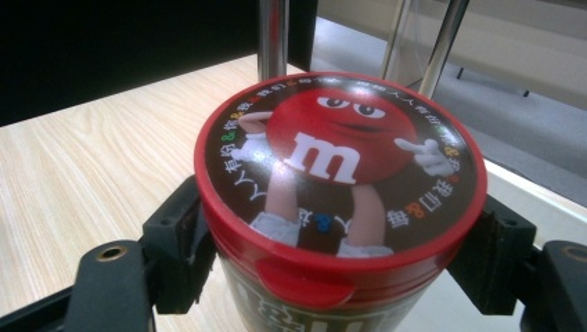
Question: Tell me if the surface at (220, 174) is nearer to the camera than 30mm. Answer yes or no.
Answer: No

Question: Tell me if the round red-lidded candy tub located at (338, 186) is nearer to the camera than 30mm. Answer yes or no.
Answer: No

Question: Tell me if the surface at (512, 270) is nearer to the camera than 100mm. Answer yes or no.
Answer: Yes

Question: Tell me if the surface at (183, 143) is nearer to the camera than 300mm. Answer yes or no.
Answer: No

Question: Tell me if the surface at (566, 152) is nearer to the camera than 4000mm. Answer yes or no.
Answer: Yes

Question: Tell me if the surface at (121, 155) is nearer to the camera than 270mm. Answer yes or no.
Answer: No

